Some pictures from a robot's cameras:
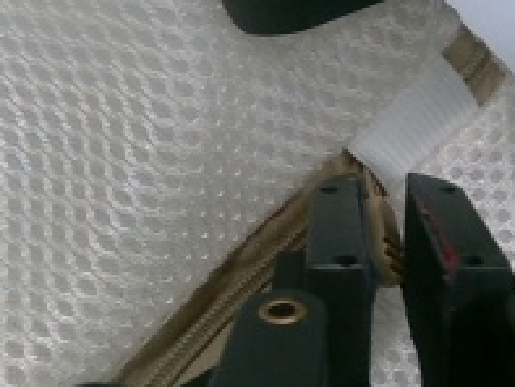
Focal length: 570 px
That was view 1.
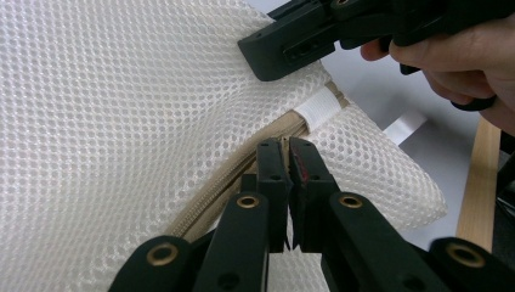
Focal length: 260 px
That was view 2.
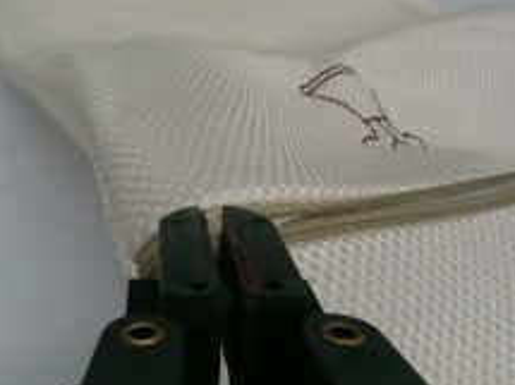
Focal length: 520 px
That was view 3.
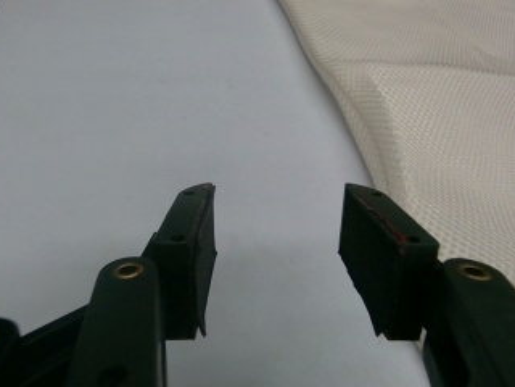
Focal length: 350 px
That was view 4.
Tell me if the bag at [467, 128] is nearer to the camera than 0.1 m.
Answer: nope
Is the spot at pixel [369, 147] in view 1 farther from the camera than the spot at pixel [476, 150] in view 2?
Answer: nope
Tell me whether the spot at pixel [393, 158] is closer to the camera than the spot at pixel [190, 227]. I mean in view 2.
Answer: nope
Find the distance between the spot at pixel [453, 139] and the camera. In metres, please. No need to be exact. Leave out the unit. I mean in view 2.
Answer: 0.22
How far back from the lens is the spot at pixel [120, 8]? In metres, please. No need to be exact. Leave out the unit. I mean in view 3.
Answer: 0.40
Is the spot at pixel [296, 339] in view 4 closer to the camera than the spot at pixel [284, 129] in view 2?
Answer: nope
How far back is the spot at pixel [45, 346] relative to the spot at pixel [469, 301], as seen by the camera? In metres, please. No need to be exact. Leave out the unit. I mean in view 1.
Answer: 0.05
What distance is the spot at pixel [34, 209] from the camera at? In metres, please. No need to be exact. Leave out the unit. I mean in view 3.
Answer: 0.25
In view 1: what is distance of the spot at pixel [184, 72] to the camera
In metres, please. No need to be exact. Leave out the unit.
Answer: 0.13
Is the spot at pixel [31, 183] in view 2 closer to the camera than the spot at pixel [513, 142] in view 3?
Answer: yep
